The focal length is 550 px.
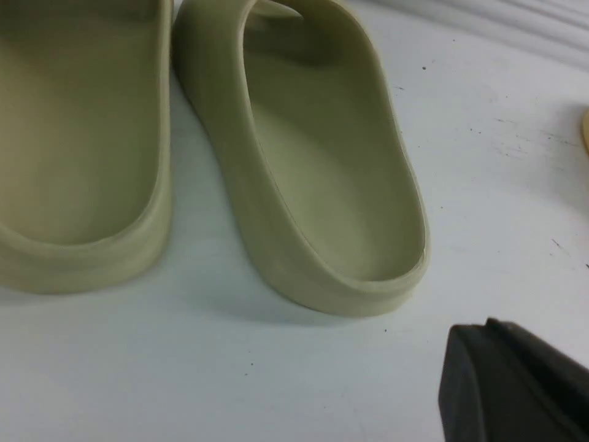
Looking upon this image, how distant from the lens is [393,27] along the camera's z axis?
18.65 inches

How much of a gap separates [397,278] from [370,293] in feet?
0.06

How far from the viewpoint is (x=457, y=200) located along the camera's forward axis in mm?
337

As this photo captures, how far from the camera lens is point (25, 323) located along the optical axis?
0.20 meters

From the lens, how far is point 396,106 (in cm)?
38.9

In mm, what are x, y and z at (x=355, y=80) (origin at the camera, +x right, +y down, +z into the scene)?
(33, -76, 303)

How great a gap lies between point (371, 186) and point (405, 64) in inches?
7.58

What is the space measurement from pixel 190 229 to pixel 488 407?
185mm

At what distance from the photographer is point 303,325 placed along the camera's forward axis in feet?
0.79

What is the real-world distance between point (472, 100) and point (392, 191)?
0.19m

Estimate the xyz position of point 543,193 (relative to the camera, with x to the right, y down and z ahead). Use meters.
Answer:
(0.163, -0.018, 0.372)

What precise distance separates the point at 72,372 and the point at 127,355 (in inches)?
0.78

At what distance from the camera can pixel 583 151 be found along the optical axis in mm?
428

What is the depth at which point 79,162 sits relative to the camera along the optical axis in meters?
0.24

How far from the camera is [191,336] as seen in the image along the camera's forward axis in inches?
8.60

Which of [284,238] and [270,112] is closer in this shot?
[284,238]

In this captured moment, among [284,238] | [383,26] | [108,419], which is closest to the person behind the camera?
[108,419]

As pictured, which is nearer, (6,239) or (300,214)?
(6,239)

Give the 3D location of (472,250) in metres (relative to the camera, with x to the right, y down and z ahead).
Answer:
(0.098, 0.016, 0.310)

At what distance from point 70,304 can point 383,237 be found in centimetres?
14.1

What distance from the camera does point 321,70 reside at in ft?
1.04

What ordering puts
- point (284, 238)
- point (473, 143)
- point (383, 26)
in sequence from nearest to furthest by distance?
point (284, 238) < point (473, 143) < point (383, 26)

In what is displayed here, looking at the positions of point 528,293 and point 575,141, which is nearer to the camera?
point 528,293
